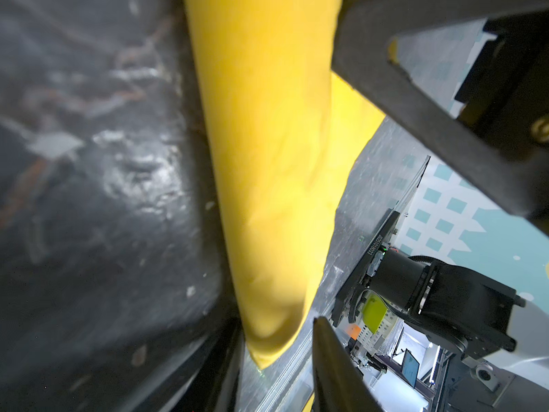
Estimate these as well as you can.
The distance between the lens and the point at [188, 373] is 8.5 cm.
Of the point at [284, 265] and the point at [69, 295], the one farther from the camera is the point at [284, 265].
For the point at [510, 202] versus the point at [300, 318], closer to the camera is the point at [510, 202].
From where the picture was taken, the point at [153, 313] is about 6.0 cm away.
